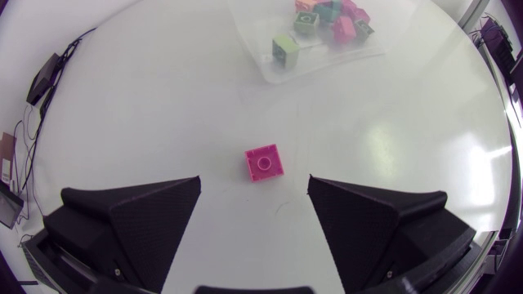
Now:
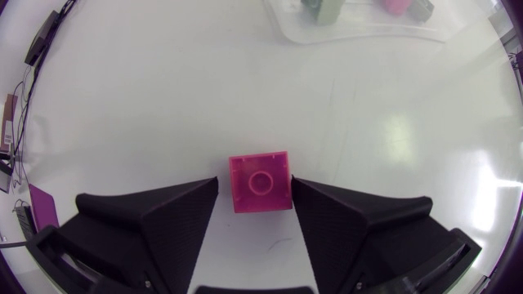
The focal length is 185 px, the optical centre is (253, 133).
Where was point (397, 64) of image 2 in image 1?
[341, 82]
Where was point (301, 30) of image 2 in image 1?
[275, 74]
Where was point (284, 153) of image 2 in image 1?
[274, 145]
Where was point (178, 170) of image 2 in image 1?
[209, 170]
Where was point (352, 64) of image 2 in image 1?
[309, 90]
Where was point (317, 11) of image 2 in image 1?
[284, 59]
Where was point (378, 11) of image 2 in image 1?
[327, 47]
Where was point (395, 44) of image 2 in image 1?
[340, 68]
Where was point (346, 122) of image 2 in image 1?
[309, 125]
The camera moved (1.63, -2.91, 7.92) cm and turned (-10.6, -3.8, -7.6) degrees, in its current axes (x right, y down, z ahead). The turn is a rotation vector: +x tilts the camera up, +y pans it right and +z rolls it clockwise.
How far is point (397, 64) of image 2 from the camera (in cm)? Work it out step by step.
In image 1: (341, 82)
Lens distortion: too large to triangulate
Depth ≈ 11.5 cm
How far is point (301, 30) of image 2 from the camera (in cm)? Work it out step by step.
In image 1: (275, 74)
Lens distortion: too large to triangulate
Depth ≈ 12.8 cm
